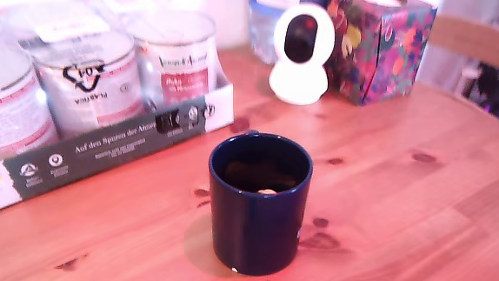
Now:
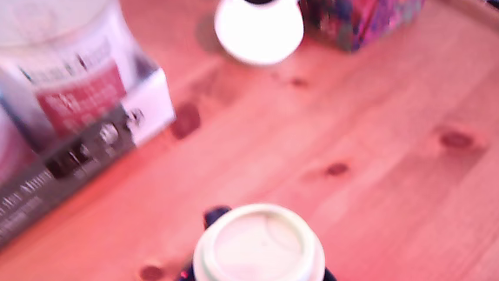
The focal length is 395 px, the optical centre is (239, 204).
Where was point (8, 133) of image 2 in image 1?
[140, 96]
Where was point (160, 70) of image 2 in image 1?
[230, 85]
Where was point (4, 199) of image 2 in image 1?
[129, 130]
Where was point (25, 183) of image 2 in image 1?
[142, 126]
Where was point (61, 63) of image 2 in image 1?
[181, 58]
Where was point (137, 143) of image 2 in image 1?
[207, 129]
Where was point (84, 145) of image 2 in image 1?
[178, 116]
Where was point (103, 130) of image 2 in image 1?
[191, 110]
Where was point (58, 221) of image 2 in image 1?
[150, 160]
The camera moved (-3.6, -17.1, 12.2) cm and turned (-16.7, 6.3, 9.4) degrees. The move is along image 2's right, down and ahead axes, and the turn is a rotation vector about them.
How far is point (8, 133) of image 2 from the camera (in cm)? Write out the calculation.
In image 1: (140, 96)
Lens distortion: small
With the camera's turn undone = (140, 96) rotated by (16.7, -6.3, -9.4) degrees = (45, -24)
Disparity in y = -24 − 133 = -157 px
Pixels from centre = -24 − 204 = -228 px
Depth = (focal length × move down − pixels from centre × move ahead) ÷ disparity = (395 × (-17.1) − (-228) × 12.2) ÷ (-157) = (-6754.5 − (-2781.6)) ÷ (-157) = -3972.9 ÷ (-157) = 25.3 cm
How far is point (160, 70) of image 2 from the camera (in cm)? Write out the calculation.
In image 1: (230, 85)
Lens distortion: small
With the camera's turn undone = (230, 85) rotated by (16.7, -6.3, -9.4) degrees = (149, -51)
Disparity in y = -51 − 70 = -121 px
Pixels from centre = -51 − 204 = -255 px
Depth = (focal length × move down − pixels from centre × move ahead) ÷ disparity = (395 × (-17.1) − (-255) × 12.2) ÷ (-121) = (-6754.5 − (-3111)) ÷ (-121) = -3643.5 ÷ (-121) = 30.1 cm
